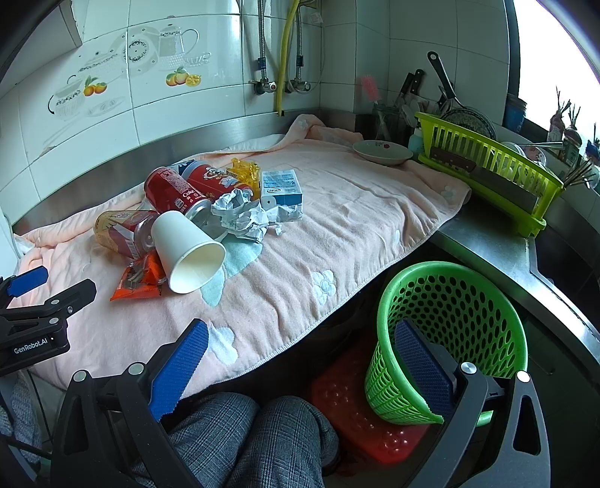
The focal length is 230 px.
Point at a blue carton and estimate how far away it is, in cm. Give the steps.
Location: (281, 186)
Edges: (261, 187), (300, 187)
Apparent span = 300 - 261 = 39 px
Real span: about 6.3 cm
Depth = focal length * real span / apparent span = 230 * 6.3 / 39 = 37.2 cm
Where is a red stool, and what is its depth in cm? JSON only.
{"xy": [356, 413], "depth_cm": 37.6}
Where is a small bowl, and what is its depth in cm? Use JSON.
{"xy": [383, 152], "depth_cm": 62.6}
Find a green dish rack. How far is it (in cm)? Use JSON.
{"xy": [488, 169], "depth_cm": 36.5}
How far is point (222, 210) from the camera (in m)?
0.26
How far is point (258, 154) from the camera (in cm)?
61.7
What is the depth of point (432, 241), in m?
0.38
